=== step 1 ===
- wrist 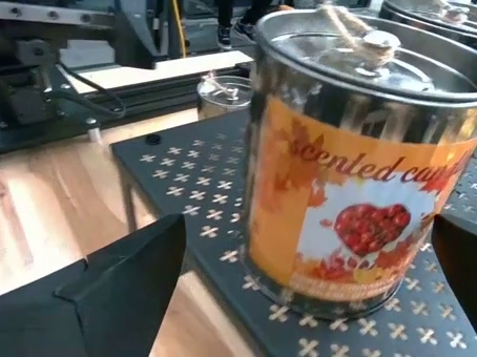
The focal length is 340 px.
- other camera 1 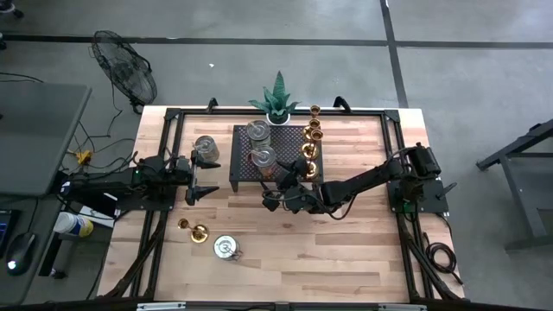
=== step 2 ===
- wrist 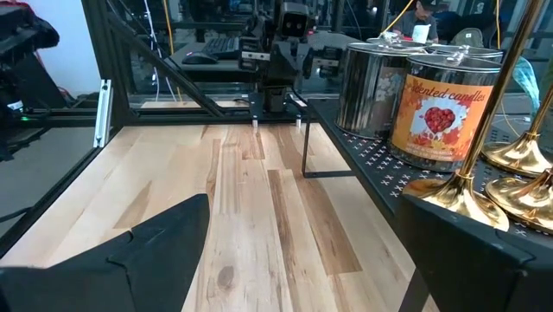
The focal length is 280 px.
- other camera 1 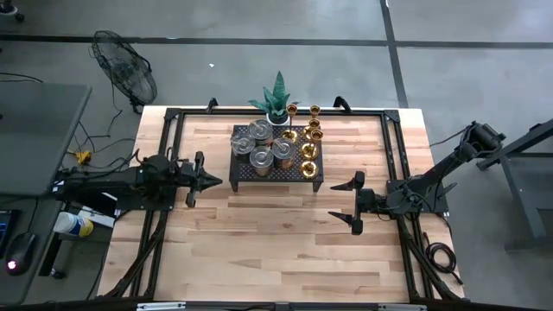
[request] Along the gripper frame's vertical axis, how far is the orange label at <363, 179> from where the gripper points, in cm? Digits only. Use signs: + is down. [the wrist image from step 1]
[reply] -2.2
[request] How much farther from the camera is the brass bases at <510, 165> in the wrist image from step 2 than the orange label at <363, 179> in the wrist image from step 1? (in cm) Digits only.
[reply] 16.7
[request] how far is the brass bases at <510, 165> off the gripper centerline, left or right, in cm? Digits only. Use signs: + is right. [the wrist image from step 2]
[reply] +19.9
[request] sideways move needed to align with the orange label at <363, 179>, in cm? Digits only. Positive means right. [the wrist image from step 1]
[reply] +1.0
